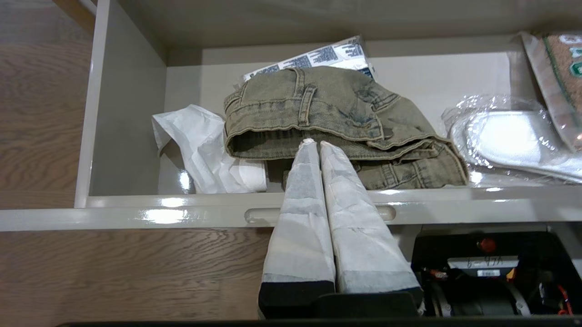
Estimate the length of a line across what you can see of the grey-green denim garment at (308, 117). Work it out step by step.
Real size ≈ 27.7 cm
Opposite edges: (226, 98), (456, 152)
Apparent size = sqrt((456 - 226)^2 + (152 - 98)^2) = 236 px
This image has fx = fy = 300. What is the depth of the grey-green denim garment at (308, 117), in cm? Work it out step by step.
Depth = focal length * real size / apparent size = 300 * 27.7 / 236 = 35.2 cm
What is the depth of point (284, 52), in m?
0.508
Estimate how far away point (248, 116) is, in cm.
34.8
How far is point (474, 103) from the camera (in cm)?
47.2
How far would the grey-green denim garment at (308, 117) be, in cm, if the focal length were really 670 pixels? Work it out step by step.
Depth = focal length * real size / apparent size = 670 * 27.7 / 236 = 78.6 cm
